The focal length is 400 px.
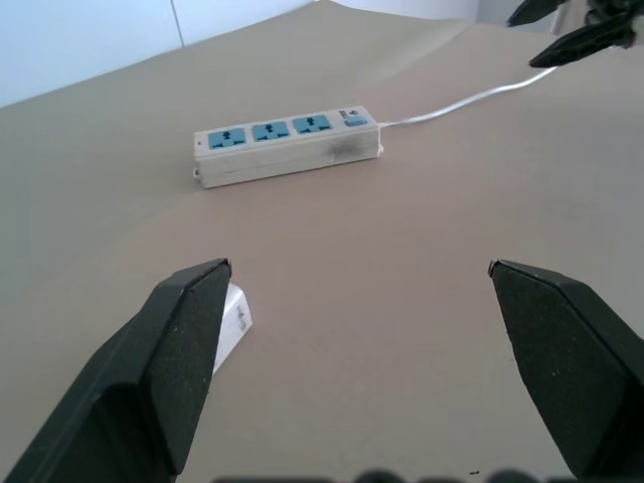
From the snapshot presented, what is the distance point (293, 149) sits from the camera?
0.363 m

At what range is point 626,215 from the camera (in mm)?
312

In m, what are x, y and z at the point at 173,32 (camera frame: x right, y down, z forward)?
(-0.245, -0.350, 0.651)

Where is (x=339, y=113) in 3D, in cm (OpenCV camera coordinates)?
(1.8, -12.8, 38.9)

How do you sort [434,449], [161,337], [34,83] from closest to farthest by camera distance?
1. [161,337]
2. [434,449]
3. [34,83]

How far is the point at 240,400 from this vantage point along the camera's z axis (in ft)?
0.718

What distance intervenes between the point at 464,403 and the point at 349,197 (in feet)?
0.634

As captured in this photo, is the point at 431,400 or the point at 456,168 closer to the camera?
the point at 431,400

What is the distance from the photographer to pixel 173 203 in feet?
1.160

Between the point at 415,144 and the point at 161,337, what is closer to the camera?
the point at 161,337

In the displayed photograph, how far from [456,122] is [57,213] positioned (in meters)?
0.409

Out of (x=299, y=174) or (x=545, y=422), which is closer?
(x=545, y=422)

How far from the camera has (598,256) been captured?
0.929 ft

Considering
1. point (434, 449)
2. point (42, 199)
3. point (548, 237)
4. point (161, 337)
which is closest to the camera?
point (161, 337)

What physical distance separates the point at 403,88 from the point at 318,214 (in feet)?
0.888

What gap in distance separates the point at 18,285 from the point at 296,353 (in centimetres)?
21.8

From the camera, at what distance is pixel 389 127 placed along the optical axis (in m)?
0.434

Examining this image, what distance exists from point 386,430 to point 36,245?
0.307 m

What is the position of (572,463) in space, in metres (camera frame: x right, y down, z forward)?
(0.045, 0.040, 0.070)

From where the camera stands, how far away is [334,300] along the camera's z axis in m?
0.266

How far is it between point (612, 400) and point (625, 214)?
324 millimetres

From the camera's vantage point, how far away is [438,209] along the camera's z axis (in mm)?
330

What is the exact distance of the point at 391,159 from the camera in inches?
15.29
